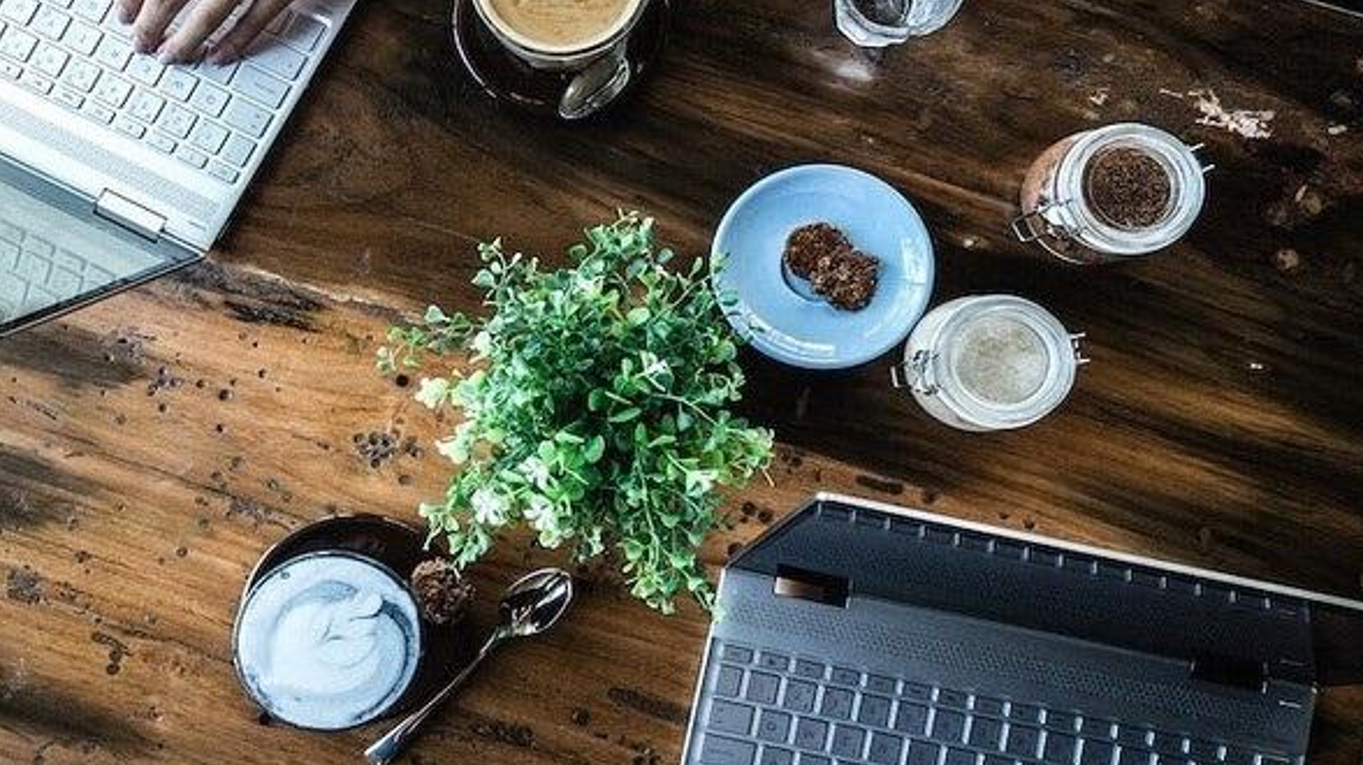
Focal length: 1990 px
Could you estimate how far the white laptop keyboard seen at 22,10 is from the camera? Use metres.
around 1.034 metres
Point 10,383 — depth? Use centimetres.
around 104.4 centimetres
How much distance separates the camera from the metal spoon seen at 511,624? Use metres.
around 1.022 metres
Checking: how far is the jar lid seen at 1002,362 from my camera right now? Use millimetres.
around 1032 millimetres
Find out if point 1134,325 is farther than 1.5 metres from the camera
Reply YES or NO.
NO
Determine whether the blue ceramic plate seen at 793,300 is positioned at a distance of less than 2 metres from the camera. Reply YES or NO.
YES
